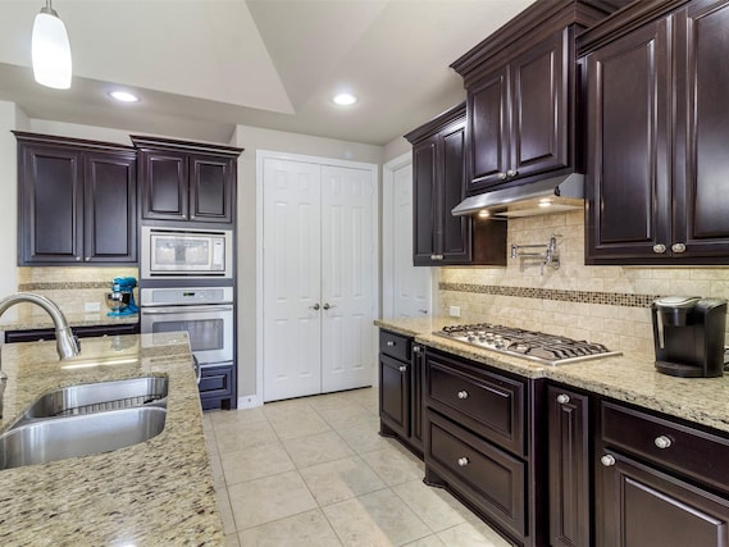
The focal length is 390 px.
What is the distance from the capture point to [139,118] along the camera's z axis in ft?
11.6

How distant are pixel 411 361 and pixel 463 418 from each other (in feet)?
2.08

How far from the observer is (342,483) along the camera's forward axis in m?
2.49

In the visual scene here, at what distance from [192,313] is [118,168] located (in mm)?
1466

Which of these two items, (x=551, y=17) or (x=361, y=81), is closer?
(x=551, y=17)

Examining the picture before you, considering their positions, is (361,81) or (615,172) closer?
(615,172)

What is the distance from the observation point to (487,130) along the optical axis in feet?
7.66

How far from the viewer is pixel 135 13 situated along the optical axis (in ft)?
8.75

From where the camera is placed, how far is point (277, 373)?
12.9 feet

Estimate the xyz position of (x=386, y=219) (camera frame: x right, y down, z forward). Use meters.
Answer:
(0.24, -0.60, 4.36)

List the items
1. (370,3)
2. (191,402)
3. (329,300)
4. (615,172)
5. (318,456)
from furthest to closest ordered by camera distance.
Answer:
(329,300) → (318,456) → (370,3) → (615,172) → (191,402)

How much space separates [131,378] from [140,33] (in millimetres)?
2517

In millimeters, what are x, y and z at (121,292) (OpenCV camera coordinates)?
(-2224, 175, 3517)

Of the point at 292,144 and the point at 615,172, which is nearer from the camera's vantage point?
the point at 615,172

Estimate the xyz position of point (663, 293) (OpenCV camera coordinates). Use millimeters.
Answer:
(1454, 100, 1920)

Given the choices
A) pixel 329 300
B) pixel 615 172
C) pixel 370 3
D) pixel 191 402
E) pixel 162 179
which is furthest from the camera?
pixel 329 300

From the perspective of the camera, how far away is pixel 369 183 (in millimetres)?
4357

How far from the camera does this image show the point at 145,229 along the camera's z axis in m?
3.37

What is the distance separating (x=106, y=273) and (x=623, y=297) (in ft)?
13.9

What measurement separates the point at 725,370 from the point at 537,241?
119cm

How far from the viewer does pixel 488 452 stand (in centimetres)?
200

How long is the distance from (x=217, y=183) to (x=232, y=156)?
11.7 inches

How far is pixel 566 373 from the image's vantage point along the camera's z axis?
1662mm
